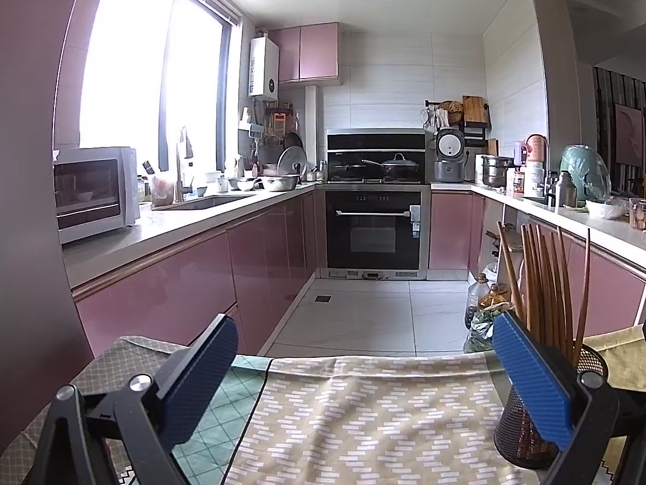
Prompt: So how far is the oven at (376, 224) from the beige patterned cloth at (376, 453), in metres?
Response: 2.26 m

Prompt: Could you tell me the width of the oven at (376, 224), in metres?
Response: 0.80 m

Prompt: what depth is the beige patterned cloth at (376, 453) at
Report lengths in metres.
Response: 0.23 m

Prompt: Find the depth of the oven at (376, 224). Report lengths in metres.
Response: 2.48 m

